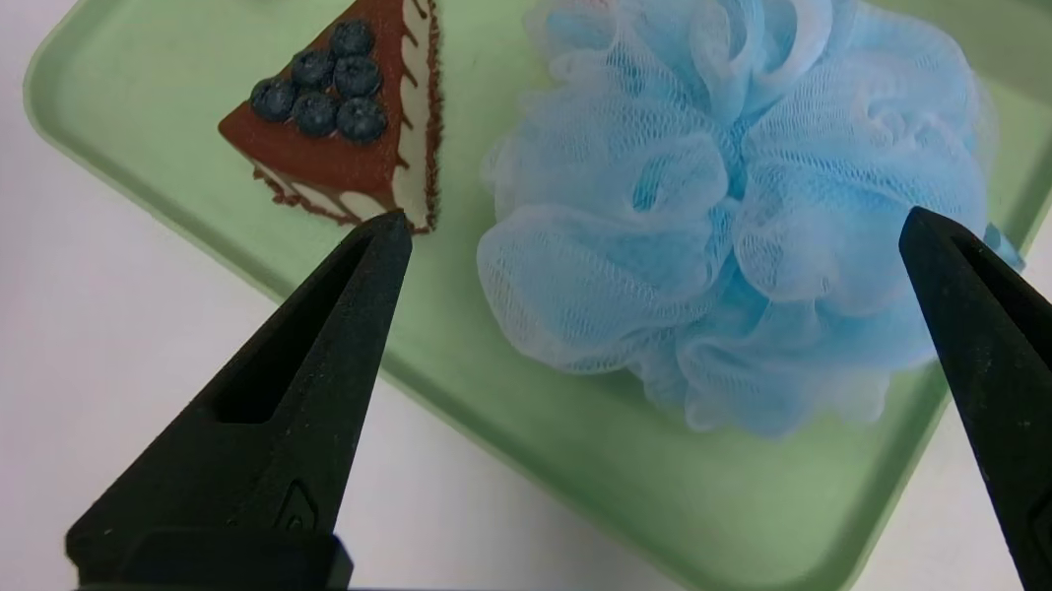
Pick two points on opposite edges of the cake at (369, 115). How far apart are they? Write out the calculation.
Real size: about 6.6 cm
Opposite edges: (309, 45), (436, 192)
Apparent size = sqrt((436 - 309)^2 + (192 - 45)^2) = 194 px
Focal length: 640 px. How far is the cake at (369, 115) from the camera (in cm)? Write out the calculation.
Depth = focal length * real size / apparent size = 640 * 6.6 / 194 = 21.8 cm
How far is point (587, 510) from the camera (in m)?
0.222
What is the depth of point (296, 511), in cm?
7.1
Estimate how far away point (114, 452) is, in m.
0.242
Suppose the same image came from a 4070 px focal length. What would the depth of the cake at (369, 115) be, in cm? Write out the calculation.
Depth = focal length * real size / apparent size = 4070 * 6.6 / 194 = 138.5 cm
